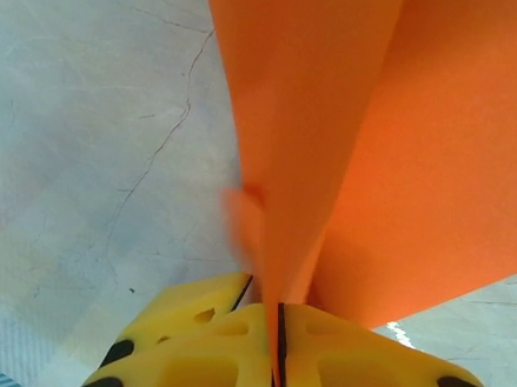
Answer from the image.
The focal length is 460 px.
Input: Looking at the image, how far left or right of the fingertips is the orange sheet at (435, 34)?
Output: Right by 3.2 centimeters.
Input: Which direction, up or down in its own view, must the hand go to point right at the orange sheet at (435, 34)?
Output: Up.
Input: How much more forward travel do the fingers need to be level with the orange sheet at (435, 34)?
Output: Around 2.7 centimeters.
